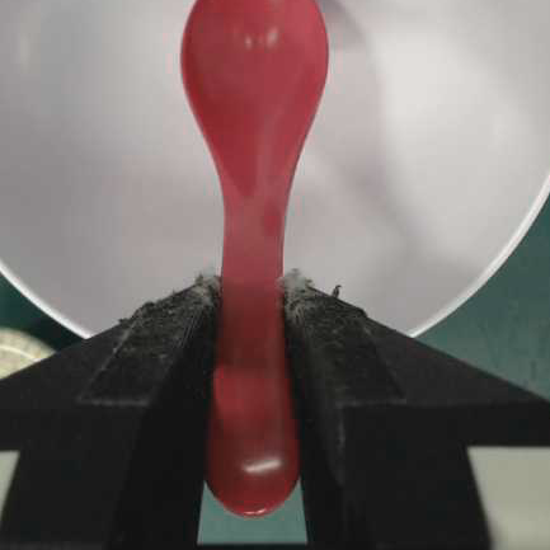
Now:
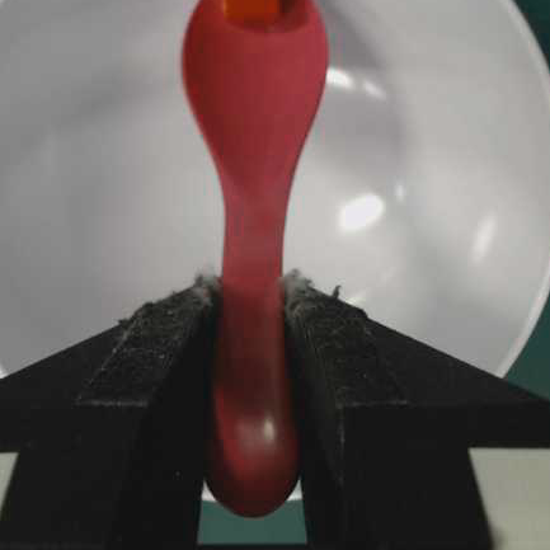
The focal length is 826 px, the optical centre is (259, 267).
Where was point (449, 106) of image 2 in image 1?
out of view
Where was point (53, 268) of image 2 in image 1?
[32, 123]
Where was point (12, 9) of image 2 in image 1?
out of view
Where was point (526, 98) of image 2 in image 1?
out of view
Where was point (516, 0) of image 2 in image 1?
out of view
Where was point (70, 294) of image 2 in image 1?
[49, 151]
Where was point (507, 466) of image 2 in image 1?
on the gripper
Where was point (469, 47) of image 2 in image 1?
out of view
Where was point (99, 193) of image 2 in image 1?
[81, 39]
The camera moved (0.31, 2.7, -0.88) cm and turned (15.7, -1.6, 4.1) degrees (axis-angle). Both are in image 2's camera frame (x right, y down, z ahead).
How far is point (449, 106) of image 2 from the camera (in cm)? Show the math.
Same point in image 1: out of view, so can't triangulate
Depth by eye ≈ 22.6 cm
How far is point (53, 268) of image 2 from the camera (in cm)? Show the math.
Same point in image 1: (32, 123)
Lens distortion: small
With the camera's turn undone = (32, 123) rotated by (-15.7, 1.6, -4.1) degrees = (57, 367)
Parallax in y = 367 - 268 = 99 px
Pixels from centre = 367 - 267 = 100 px
Depth = (focal length * move down - pixels from centre * move ahead) / parallax = (826 * 2.7 - 100 * (-0.88)) / 99 = (2230.2 - (-88)) / 99 = 2318.2 / 99 = 23.4 cm
